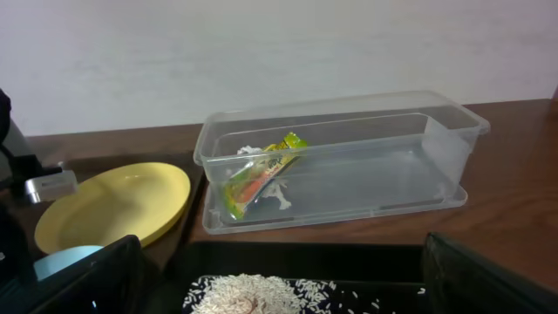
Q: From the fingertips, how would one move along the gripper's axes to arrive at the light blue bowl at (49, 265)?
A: You'd move 8.3 inches left, 5.0 inches down and 4.7 inches forward.
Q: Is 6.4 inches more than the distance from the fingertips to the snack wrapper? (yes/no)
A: no
